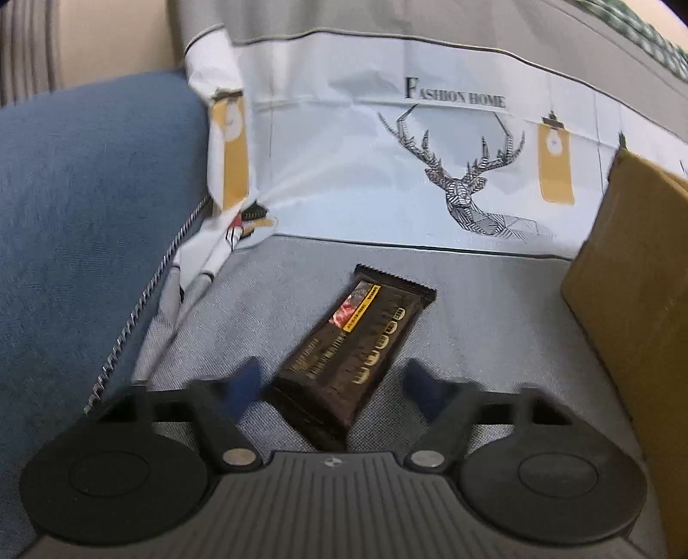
Question: Can I get the width of the dark brown snack bar? No need to be exact.
Answer: 4 cm

Question: the depth at the dark brown snack bar? No need to be exact.
Answer: 16 cm

Question: Distance, the deer-printed cloth at pixel [430, 150] to the dark brown snack bar at pixel [356, 339]? No need to be exact.
Answer: 28 cm

Question: between the blue cushion and the deer-printed cloth which is further from camera
Answer: the deer-printed cloth

Question: What distance is the grey fabric seat from the camera at? No need to be exact.
Answer: 20 cm

